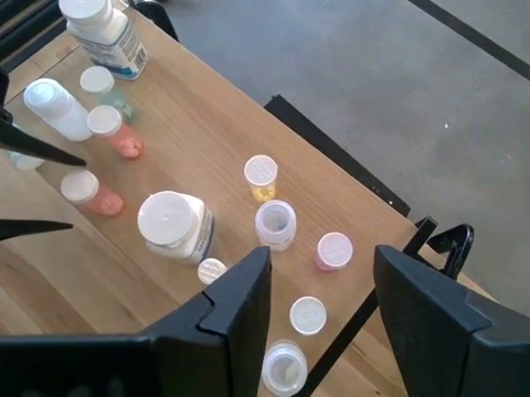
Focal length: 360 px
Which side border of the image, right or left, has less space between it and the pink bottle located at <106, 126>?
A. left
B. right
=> A.
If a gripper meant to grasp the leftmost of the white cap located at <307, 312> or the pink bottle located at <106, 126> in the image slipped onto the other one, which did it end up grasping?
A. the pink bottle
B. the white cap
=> B.
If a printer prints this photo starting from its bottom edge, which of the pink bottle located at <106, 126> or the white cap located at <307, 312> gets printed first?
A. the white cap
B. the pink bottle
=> A.
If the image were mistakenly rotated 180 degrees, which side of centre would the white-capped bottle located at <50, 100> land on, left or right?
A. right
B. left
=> A.
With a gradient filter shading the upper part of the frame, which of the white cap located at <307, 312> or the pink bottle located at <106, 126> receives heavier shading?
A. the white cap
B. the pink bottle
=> B.
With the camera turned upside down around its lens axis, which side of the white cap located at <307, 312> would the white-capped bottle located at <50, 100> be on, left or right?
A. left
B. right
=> B.
